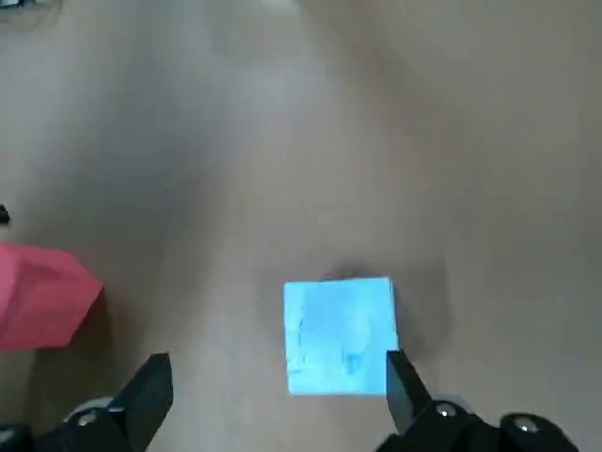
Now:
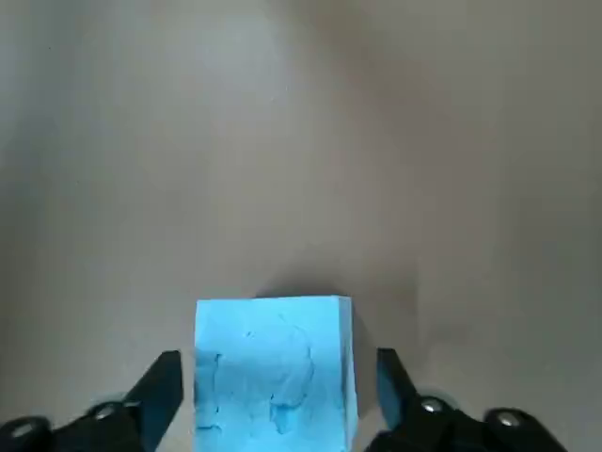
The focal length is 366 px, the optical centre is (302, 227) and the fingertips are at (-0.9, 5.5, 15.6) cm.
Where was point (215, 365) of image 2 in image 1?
[301, 327]
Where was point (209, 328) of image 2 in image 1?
[294, 301]
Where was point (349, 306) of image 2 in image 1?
[392, 284]
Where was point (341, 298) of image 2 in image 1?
[389, 276]
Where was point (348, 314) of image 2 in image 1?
[391, 290]
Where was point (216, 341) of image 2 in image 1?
[300, 310]
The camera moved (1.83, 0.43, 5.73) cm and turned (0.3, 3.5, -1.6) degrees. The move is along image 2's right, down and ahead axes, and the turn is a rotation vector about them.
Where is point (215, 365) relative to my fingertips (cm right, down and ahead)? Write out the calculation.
In image 1: (301, 327)
Lens distortion: small
Corrected for the turn = (301, 327) rotated by (-0.3, -3.5, 1.6) degrees = (276, 329)
Disparity in x = 276 - 215 = 61 px
Pixels from centre = 276 - 302 = -26 px
Depth = (focal length * move right - pixels from centre * move ahead) / disparity = (366 * 1.83 - (-26) * 5.73) / 61 = (669.78 - (-148.98)) / 61 = 818.76 / 61 = 13.4 cm
Right of the camera = (x - centre x) * depth / focal length = (215 - 302) * 13.4 / 366 = -3.2 cm
Down from the camera = (y - centre y) * depth / focal length = (365 - 227) * 13.4 / 366 = 5.1 cm
From the fingertips = (right, down, depth) - fingertips = (-3.2, 5.1, 13.4) - (-0.9, 5.5, 15.6) = (-2.3, -0.4, -2.2) cm
Between the fingers? maybe
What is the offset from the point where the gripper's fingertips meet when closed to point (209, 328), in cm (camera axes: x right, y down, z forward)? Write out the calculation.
In image 1: (294, 301)
Lens distortion: small
Corrected for the turn = (294, 301) rotated by (-0.3, -3.5, 1.6) degrees = (269, 303)
Disparity in x = 269 - 209 = 60 px
Pixels from centre = 269 - 302 = -33 px
Depth = (focal length * move right - pixels from centre * move ahead) / disparity = (366 * 1.83 - (-33) * 5.73) / 60 = (669.78 - (-189.09)) / 60 = 858.87 / 60 = 14.3 cm
Right of the camera = (x - centre x) * depth / focal length = (209 - 302) * 14.3 / 366 = -3.6 cm
Down from the camera = (y - centre y) * depth / focal length = (328 - 227) * 14.3 / 366 = 3.9 cm
From the fingertips = (right, down, depth) - fingertips = (-3.6, 3.9, 14.3) - (-0.9, 5.5, 15.6) = (-2.7, -1.6, -1.3) cm
Between the fingers? maybe
